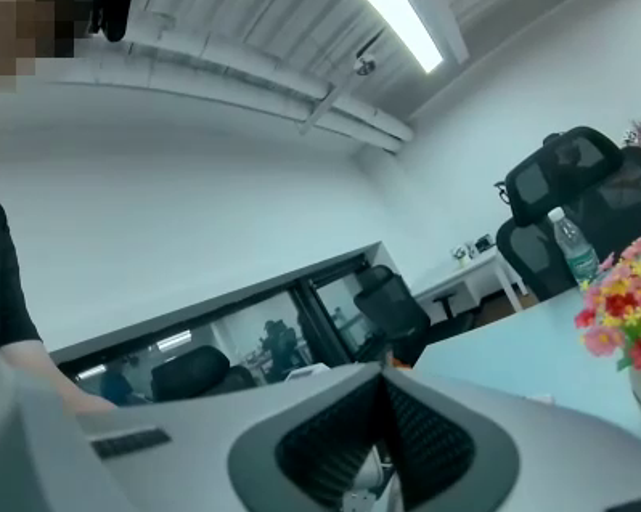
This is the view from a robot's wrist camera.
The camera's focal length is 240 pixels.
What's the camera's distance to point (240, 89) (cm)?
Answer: The estimated depth of point (240, 89) from the camera is 143 centimeters.
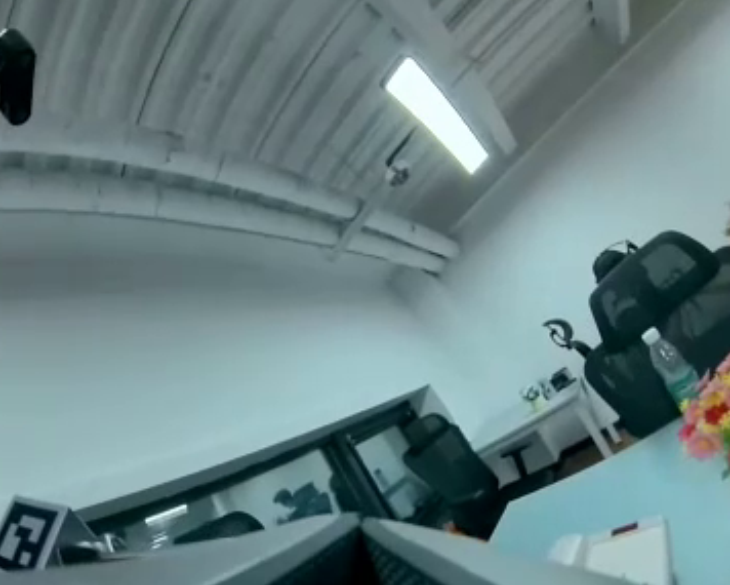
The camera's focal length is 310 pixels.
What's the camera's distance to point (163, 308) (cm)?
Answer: The estimated depth of point (163, 308) from the camera is 163 centimeters.
